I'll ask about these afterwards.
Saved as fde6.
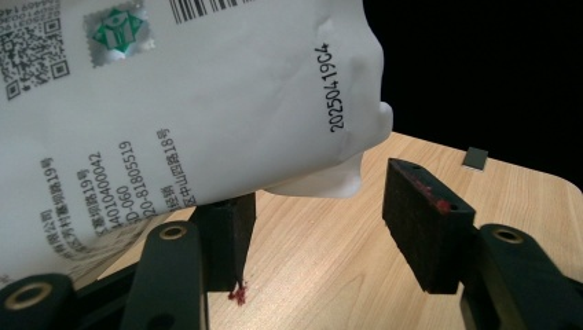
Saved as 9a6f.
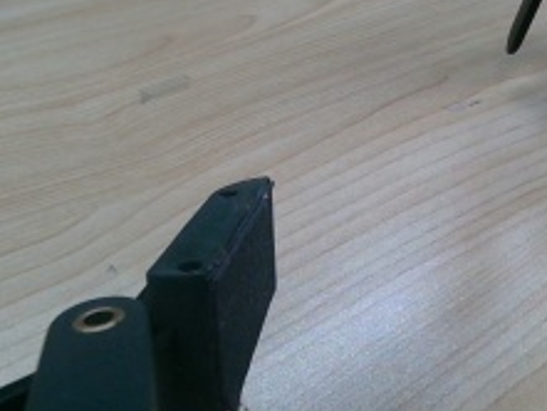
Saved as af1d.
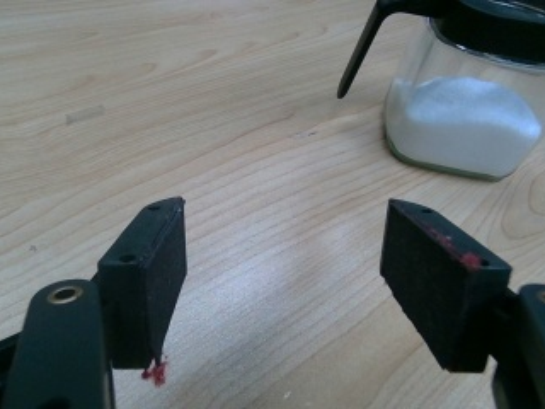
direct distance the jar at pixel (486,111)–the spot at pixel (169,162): 15.8 cm
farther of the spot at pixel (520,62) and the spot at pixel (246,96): The spot at pixel (246,96)
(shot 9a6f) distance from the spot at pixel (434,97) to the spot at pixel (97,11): 17.4 cm
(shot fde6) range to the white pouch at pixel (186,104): 6.2 cm
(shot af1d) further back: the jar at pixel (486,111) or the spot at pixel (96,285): The jar at pixel (486,111)
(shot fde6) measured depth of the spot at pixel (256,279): 20.4 cm
